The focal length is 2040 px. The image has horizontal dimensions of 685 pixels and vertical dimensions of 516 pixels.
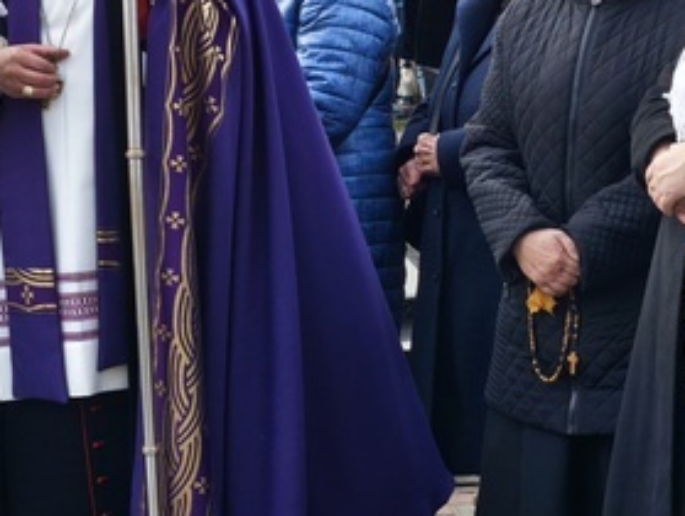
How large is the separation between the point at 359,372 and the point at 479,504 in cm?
42

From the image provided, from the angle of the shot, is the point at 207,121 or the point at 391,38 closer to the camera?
the point at 207,121

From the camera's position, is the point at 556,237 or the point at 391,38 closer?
the point at 556,237

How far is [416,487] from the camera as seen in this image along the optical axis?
4.81 m

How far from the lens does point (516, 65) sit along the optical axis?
4.43 metres

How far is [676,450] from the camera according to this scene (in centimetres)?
381

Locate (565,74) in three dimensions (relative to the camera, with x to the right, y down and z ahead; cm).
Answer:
(47, -38, 427)

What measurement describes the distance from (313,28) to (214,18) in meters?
0.90

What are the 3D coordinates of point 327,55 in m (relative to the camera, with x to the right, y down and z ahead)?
(-0.04, -0.53, 5.32)

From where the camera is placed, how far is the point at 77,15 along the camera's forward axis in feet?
14.8

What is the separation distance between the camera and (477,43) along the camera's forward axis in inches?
202

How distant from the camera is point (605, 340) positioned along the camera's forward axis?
424 cm

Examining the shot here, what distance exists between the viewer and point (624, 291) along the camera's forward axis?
423 centimetres

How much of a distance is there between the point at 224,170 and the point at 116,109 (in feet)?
0.94

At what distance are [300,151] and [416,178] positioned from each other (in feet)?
2.52

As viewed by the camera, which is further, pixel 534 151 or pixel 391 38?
pixel 391 38

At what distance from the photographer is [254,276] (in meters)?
4.54

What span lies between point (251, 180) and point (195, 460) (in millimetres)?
630

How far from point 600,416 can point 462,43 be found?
1.29 meters

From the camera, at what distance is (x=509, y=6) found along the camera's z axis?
4.55 m

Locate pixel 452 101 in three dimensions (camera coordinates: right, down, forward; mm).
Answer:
(281, -397, 5184)
